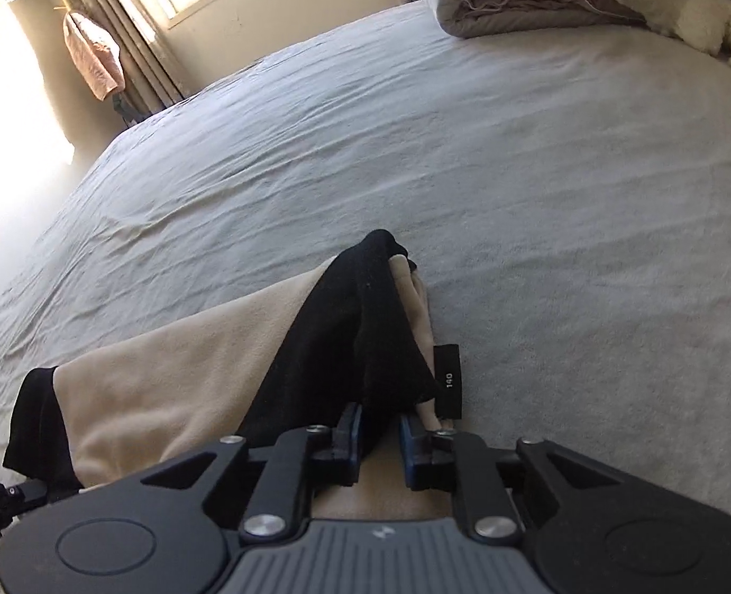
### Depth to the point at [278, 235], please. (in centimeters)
approx. 33 centimeters

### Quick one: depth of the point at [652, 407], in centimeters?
approx. 13 centimeters

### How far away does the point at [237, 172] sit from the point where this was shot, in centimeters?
approx. 47 centimeters

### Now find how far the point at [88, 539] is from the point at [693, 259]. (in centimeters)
approx. 26 centimeters

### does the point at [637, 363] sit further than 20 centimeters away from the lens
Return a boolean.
false

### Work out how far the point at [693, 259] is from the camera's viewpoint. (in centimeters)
approx. 16 centimeters

